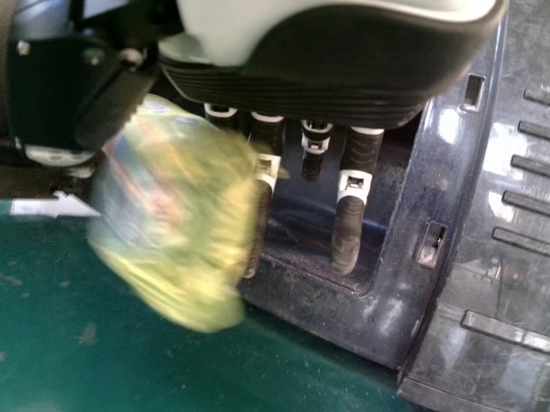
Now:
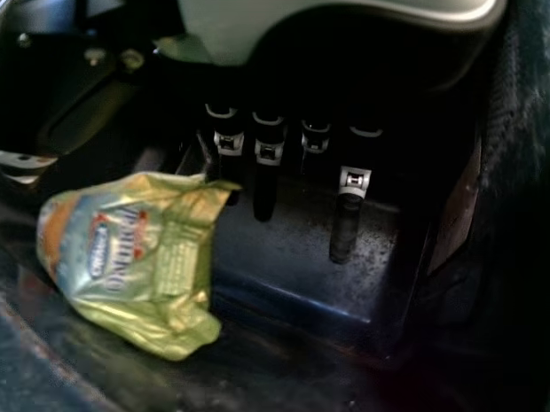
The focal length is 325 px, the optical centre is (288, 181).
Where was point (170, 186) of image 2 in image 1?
moved
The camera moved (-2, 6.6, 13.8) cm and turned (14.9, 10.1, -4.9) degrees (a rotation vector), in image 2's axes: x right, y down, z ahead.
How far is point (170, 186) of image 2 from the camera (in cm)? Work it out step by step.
In image 1: it moved, so can't triangulate
Depth by eye: about 9.2 cm
